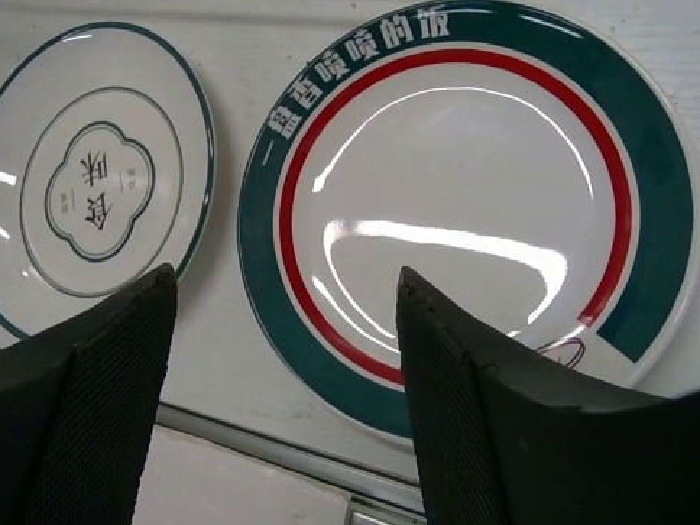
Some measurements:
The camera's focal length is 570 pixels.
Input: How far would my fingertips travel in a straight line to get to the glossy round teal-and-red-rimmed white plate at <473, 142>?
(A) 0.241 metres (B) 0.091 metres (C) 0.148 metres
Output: C
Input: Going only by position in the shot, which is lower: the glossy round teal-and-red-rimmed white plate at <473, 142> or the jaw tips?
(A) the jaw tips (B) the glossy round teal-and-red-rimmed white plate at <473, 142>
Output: A
